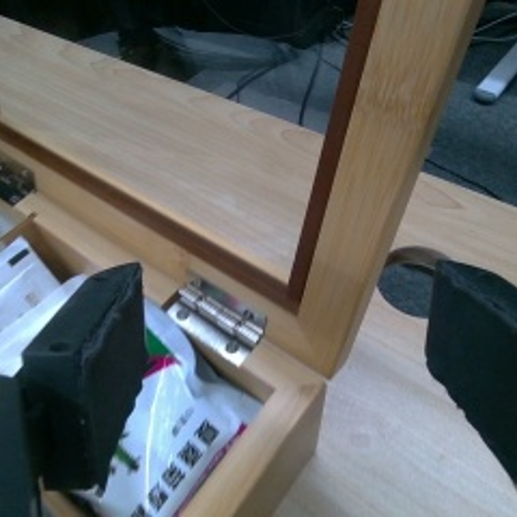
the hinge at column 218, row 317, width
Tell me briefly.
=> 0.020 metres
